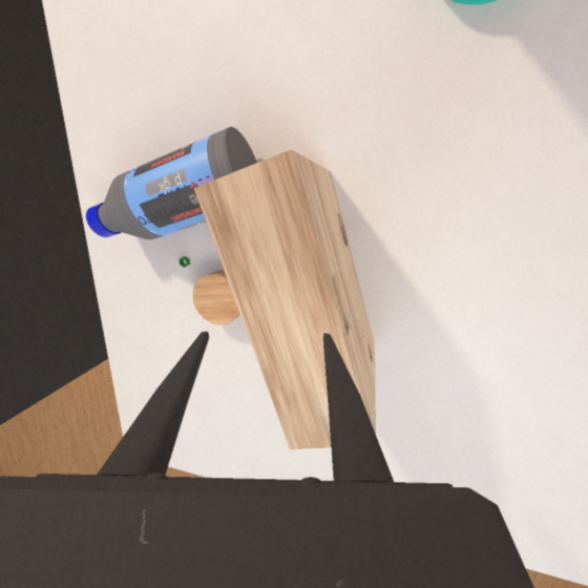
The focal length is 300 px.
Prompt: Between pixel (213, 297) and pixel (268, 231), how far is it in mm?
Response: 158

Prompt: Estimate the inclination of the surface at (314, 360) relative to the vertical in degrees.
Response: 90

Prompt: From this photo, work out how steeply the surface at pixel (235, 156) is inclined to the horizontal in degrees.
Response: 90

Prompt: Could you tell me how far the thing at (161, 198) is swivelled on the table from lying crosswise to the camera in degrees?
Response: 17

